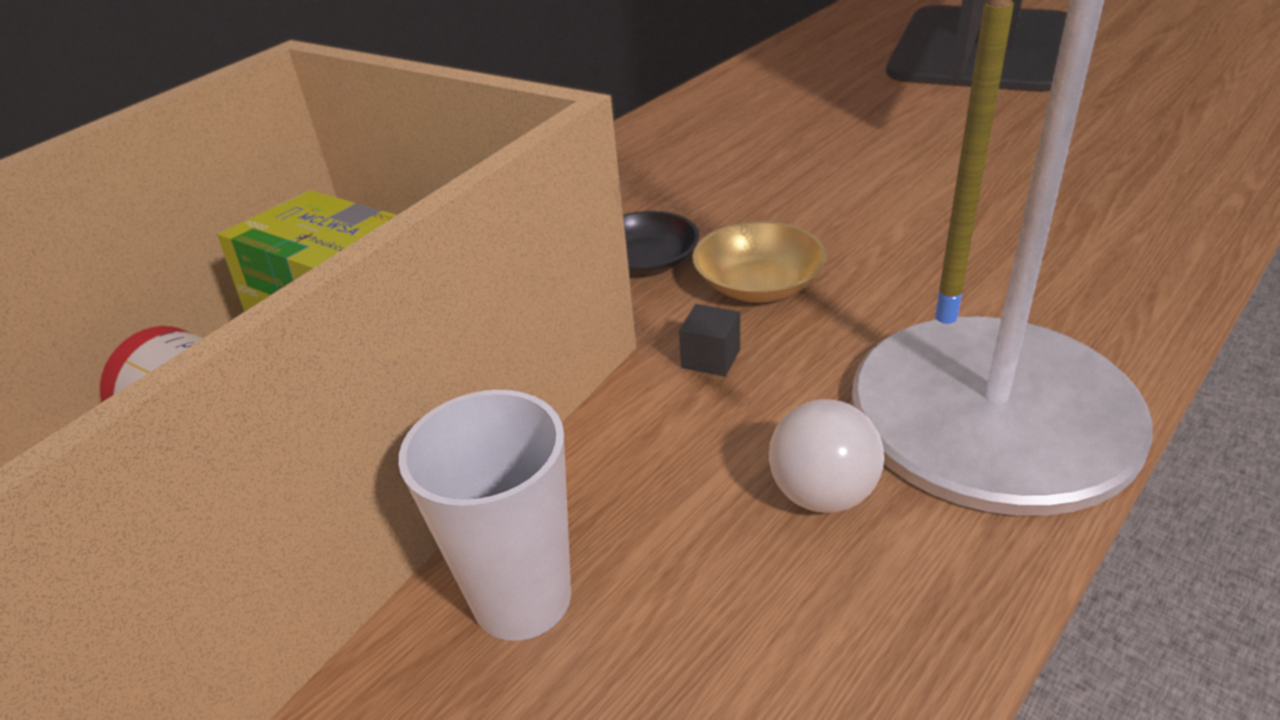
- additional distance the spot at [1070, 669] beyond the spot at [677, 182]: 52.6 centimetres.
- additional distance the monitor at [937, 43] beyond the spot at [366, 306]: 56.6 centimetres.
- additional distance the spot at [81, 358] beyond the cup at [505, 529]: 17.0 centimetres.
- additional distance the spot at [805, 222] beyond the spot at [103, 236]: 17.3 centimetres.
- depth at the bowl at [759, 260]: 63.7 centimetres.
